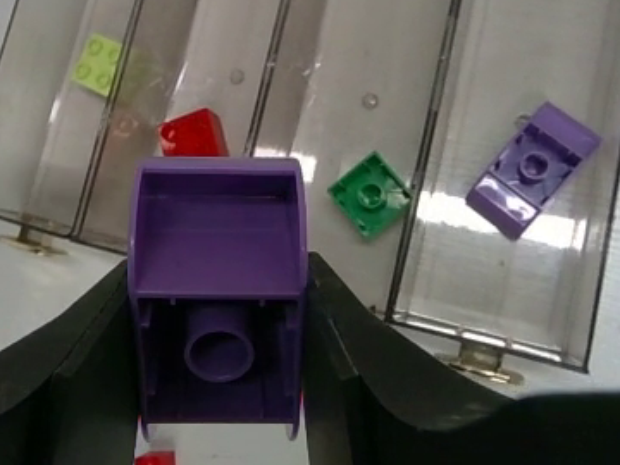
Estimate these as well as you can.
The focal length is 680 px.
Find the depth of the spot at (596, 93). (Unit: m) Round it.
0.34 m
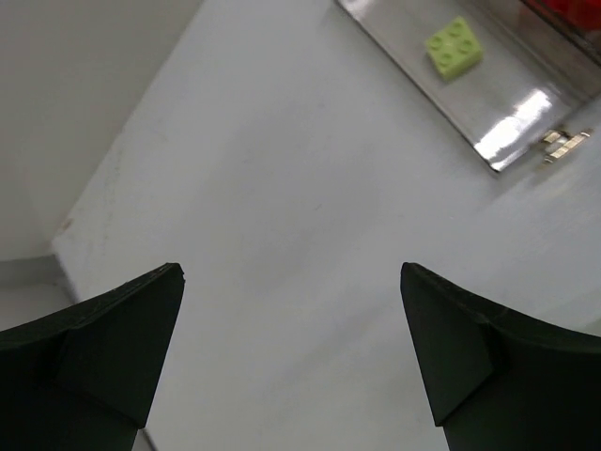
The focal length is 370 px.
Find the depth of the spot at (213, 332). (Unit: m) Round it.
0.43 m
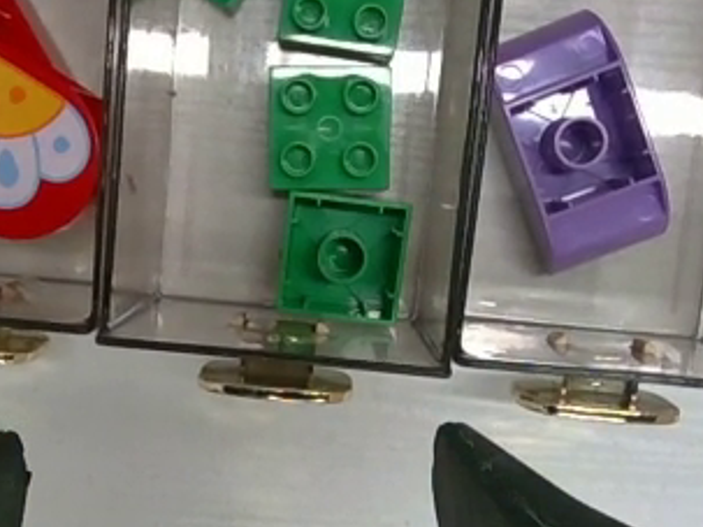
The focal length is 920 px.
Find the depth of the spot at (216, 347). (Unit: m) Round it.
0.21 m
